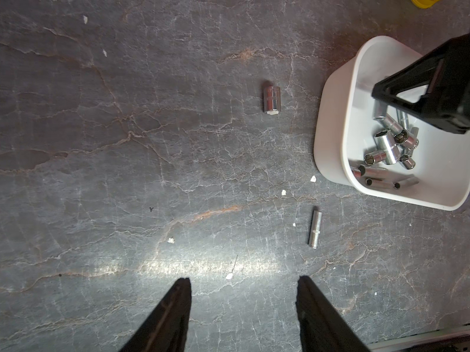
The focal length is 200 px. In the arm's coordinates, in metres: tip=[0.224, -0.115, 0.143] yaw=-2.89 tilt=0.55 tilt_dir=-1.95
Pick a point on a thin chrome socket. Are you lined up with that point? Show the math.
Thin chrome socket: pixel (316, 216)
Where the gripper would land: (202, 220)
Error right in the picture: about 0.150 m
Error up in the picture: about -0.008 m (as if seen from straight overhead; perspective puts the point's pixel above the landing spot)
Picture right, in the arm's axes = (cos(yaw), sin(yaw)) = (cos(-2.89), sin(-2.89)) = (-0.969, -0.249)
Picture up, in the arm's axes = (-sin(yaw), cos(yaw)) = (0.249, -0.969)
Move = error right * picture right + error up * picture up = 0.150 * (-0.969, -0.249) + (-0.008) * (0.249, -0.969) = (-0.147, -0.030) m
New position = tip + move = (0.224, -0.115) + (-0.147, -0.030) = (0.077, -0.145) m
Length of the move = sqrt((-0.147)^2 + (-0.030)^2) = 0.150 m
Lined up (within 0.02 m)? 0.150 >= 0.02, so no
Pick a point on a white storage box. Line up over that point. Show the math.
White storage box: pixel (444, 157)
Where the gripper would land: (202, 220)
Error right in the picture: about 0.371 m
Error up in the picture: about 0.068 m
Picture right, in the arm's axes = (cos(yaw), sin(yaw)) = (cos(-2.89), sin(-2.89)) = (-0.969, -0.249)
Picture up, in the arm's axes = (-sin(yaw), cos(yaw)) = (0.249, -0.969)
Move = error right * picture right + error up * picture up = 0.371 * (-0.969, -0.249) + 0.068 * (0.249, -0.969) = (-0.343, -0.158) m
New position = tip + move = (0.224, -0.115) + (-0.343, -0.158) = (-0.119, -0.273) m
Length of the move = sqrt((-0.343)^2 + (-0.158)^2) = 0.378 m
Lined up already (within 0.02 m)? 0.378 >= 0.02, so no
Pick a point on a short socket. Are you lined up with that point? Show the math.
Short socket: pixel (383, 137)
Where the gripper would land: (202, 220)
Error right in the picture: about 0.257 m
Error up in the picture: about 0.094 m
Picture right, in the arm's axes = (cos(yaw), sin(yaw)) = (cos(-2.89), sin(-2.89)) = (-0.969, -0.249)
Picture up, in the arm's axes = (-sin(yaw), cos(yaw)) = (0.249, -0.969)
Move = error right * picture right + error up * picture up = 0.257 * (-0.969, -0.249) + 0.094 * (0.249, -0.969) = (-0.226, -0.155) m
New position = tip + move = (0.224, -0.115) + (-0.226, -0.155) = (-0.002, -0.270) m
Length of the move = sqrt((-0.226)^2 + (-0.155)^2) = 0.274 m
Lined up (within 0.02 m)? 0.274 >= 0.02, so no
